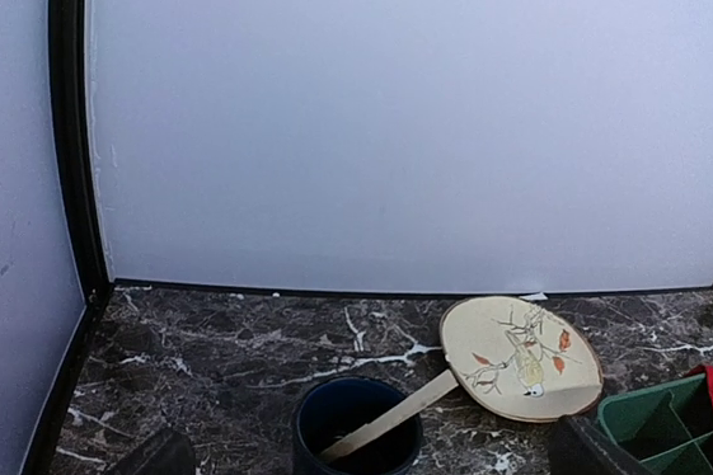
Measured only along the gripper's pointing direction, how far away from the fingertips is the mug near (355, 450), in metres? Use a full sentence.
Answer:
The fingertips would draw even with the mug near (355, 450) after a forward move of 0.139 metres.
